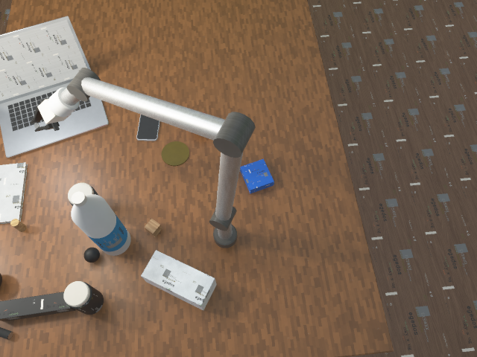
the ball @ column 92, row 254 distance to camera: 4 ft.
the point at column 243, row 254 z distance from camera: 4 ft.
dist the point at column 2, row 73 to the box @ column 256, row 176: 3 ft.
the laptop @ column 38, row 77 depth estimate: 5 ft.
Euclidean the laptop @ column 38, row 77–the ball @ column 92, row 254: 2 ft.
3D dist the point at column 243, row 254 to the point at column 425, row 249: 4 ft.
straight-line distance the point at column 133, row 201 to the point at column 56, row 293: 1 ft.
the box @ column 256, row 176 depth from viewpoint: 4 ft.
